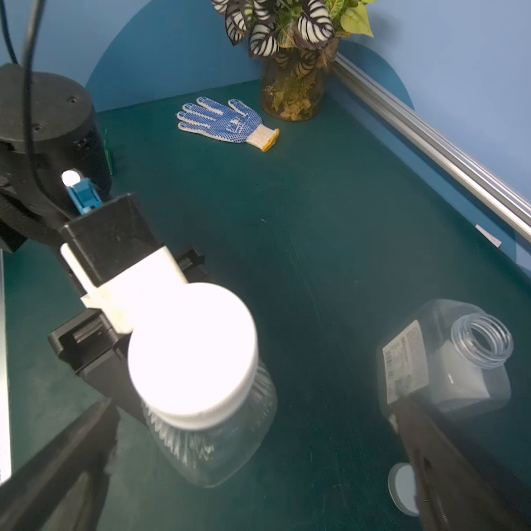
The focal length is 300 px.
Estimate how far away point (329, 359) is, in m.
0.38
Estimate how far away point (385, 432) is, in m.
0.34
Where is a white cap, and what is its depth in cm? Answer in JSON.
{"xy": [193, 341], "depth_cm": 8.5}
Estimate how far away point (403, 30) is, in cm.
56.4
